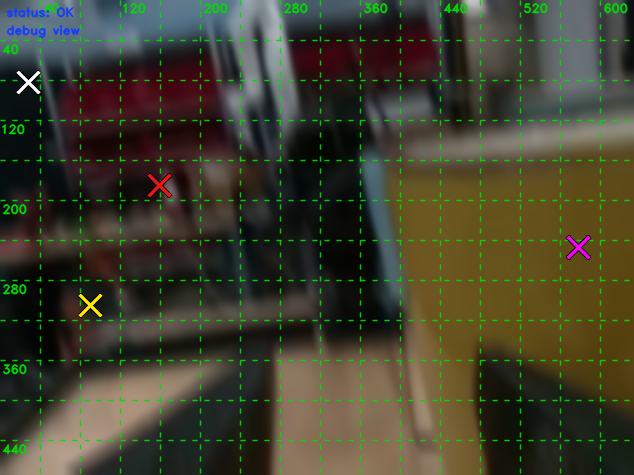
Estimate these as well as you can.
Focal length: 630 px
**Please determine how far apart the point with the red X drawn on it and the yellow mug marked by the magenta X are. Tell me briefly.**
They're about 3.2 m apart.

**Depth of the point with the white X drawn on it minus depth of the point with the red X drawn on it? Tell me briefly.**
I'd say 0.9 m.

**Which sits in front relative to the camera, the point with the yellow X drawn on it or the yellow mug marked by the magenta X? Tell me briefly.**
It looks like the yellow mug marked by the magenta X is nearer.

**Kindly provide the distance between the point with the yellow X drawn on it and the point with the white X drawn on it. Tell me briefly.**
That's roughly 2.1 m.

